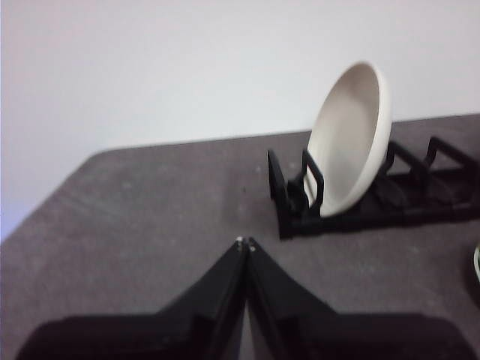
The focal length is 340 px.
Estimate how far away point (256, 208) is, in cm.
49.7
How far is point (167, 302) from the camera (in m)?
0.346
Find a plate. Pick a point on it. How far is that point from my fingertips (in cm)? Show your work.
Where the fingertips would meet: pixel (245, 249), depth ≈ 13.3 cm
Plate: pixel (350, 133), depth ≈ 44.8 cm
Forward = object depth - fingertip depth = 44.8 - 13.3 = 31.5 cm
Right of the fingertips ≈ 13.8 cm
Down from the fingertips ≈ -8.9 cm
Straight-line distance = √(forward² + right² + down²) = √(31.5² + 13.8² + (-8.9)²) = 35.5 cm
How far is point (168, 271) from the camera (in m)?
0.388
